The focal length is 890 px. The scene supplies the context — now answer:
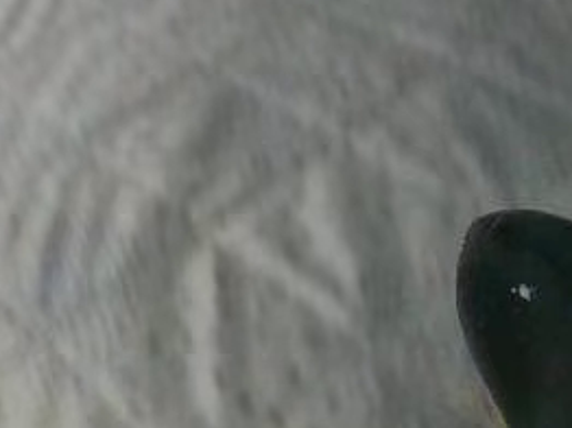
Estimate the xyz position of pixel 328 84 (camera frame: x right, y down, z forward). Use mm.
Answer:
(23, -75, 524)

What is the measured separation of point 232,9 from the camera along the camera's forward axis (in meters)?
0.59

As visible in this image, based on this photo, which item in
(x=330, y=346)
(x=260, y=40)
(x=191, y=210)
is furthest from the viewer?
(x=260, y=40)

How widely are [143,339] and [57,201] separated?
0.10 m

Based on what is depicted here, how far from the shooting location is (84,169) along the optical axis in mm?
472

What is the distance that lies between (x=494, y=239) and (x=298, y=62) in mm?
449

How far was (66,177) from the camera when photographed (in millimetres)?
467

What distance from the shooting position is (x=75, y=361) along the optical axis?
1.245 feet

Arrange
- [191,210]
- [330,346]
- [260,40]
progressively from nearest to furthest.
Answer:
[330,346]
[191,210]
[260,40]

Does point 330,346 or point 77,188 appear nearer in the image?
point 330,346

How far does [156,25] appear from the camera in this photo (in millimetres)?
576

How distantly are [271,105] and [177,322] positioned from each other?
0.16 meters

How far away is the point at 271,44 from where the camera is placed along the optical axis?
55.6cm

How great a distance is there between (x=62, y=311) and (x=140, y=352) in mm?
45

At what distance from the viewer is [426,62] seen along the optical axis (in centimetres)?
54.0

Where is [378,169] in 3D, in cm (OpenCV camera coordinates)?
(4.6, -2.3, 47.1)

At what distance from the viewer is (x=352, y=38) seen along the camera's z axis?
1.838 feet

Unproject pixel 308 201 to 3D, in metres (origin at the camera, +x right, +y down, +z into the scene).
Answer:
(0.010, -0.006, 0.453)

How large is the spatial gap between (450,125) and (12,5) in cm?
31.0

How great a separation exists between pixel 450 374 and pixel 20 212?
0.728ft

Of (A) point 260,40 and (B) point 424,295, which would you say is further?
(A) point 260,40

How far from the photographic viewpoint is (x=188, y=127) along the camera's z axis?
49.6 cm
